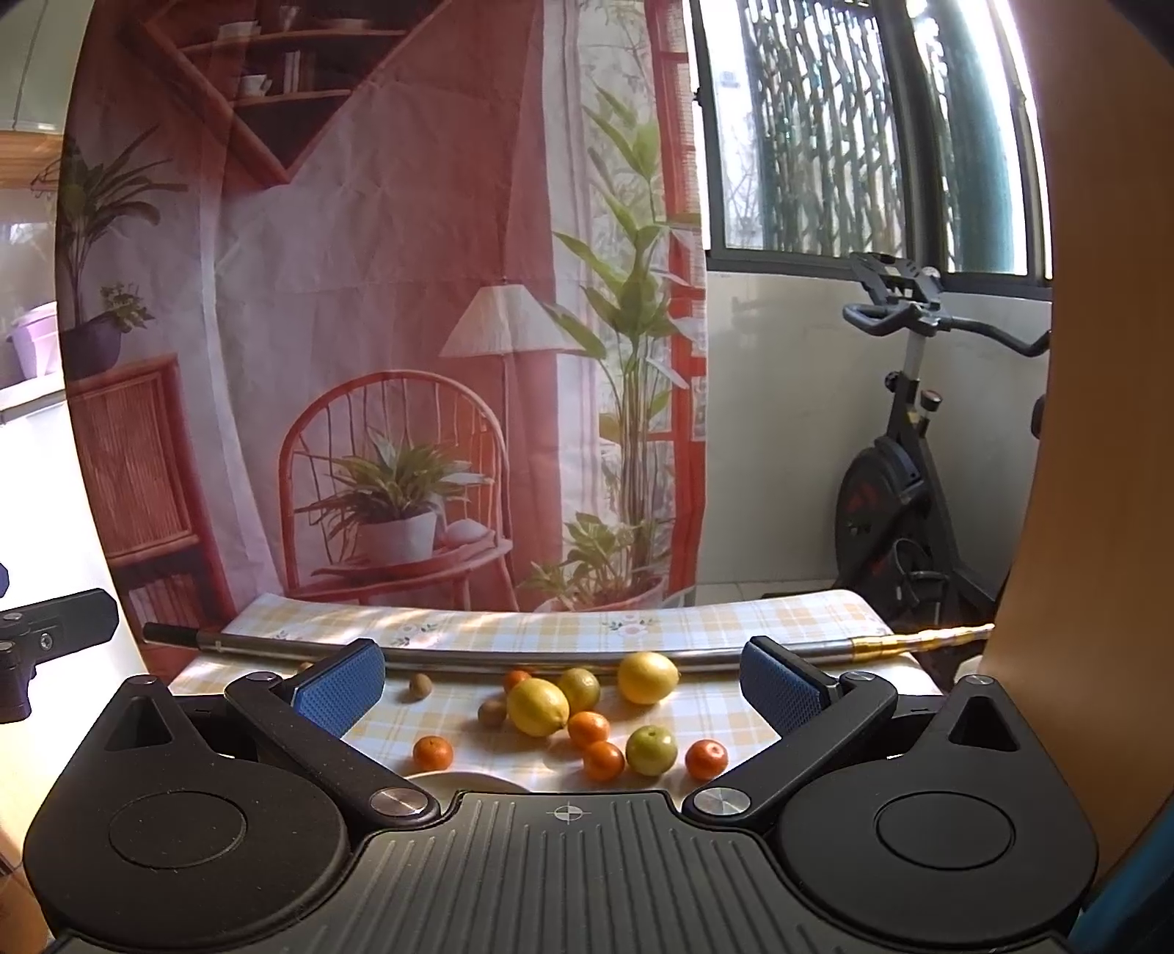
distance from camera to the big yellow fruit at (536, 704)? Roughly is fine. 50 cm
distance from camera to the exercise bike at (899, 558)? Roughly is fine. 87 cm
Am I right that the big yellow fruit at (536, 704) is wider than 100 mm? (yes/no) no
